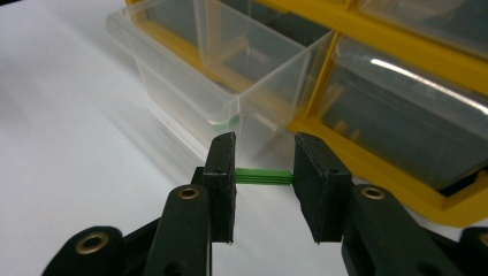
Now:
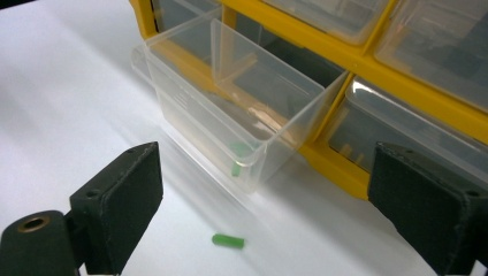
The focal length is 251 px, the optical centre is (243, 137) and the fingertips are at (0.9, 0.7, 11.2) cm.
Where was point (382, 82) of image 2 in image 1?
[368, 37]
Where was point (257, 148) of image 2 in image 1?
[228, 102]
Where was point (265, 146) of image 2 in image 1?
[237, 100]
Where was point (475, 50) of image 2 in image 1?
out of view
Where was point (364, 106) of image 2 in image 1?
[351, 67]
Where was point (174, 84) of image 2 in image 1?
[146, 46]
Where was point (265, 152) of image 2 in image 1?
[239, 108]
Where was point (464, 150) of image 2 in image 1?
[463, 106]
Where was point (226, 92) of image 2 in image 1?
[215, 73]
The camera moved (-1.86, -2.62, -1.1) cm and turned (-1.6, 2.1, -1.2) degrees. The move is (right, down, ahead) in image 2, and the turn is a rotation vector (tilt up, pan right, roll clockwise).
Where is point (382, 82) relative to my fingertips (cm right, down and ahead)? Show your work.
Same point in image 1: (368, 37)
Lens distortion: small
With the camera's turn undone = (368, 37) rotated by (1.6, -2.1, 1.2) degrees = (360, 33)
Parallax in y = 33 - 82 = -49 px
Pixels from centre = 33 - 137 = -104 px
Depth = (focal length · move down - pixels from centre · move ahead) / parallax = (251 · (-2.62) - (-104) · (-1.1)) / (-49) = (-657.62 - 114.4) / (-49) = -772.02 / (-49) = 15.8 cm
Right of the camera = (x - centre x) · depth / focal length = (382 - 243) · 15.8 / 251 = 8.7 cm
Down from the camera = (y - centre y) · depth / focal length = (82 - 137) · 15.8 / 251 = -3.5 cm
From the fingertips = (right, down, depth) - fingertips = (8.7, -3.5, 15.8) - (0.9, 0.7, 11.2) = (7.8, -4.2, 4.6) cm
Between the fingers? no
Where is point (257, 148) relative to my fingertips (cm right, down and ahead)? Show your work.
Same point in image 1: (228, 102)
Lens distortion: small
With the camera's turn undone = (228, 102) rotated by (1.6, -2.1, 1.2) degrees = (219, 94)
Parallax in y = 94 - 148 = -54 px
Pixels from centre = 94 - 137 = -43 px
Depth = (focal length · move down - pixels from centre · move ahead) / parallax = (251 · (-2.62) - (-43) · (-1.1)) / (-54) = (-657.62 - 47.3) / (-54) = -704.92 / (-54) = 13.1 cm
Right of the camera = (x - centre x) · depth / focal length = (257 - 243) · 13.1 / 251 = 0.7 cm
Down from the camera = (y - centre y) · depth / focal length = (148 - 137) · 13.1 / 251 = 0.6 cm
From the fingertips = (right, down, depth) - fingertips = (0.7, 0.6, 13.1) - (0.9, 0.7, 11.2) = (-0.2, -0.1, 1.9) cm
Between the fingers? no
